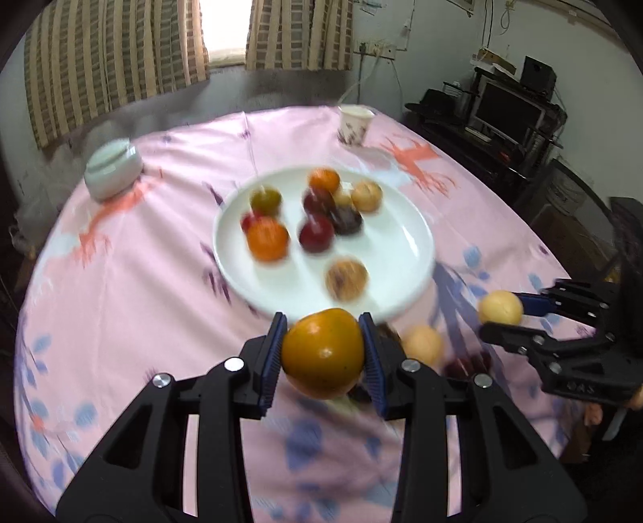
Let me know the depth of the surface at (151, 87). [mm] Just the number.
576

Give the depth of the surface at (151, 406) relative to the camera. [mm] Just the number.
48

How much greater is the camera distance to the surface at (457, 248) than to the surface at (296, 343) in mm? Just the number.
215

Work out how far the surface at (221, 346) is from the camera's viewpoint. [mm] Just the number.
204

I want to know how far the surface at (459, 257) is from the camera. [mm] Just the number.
296

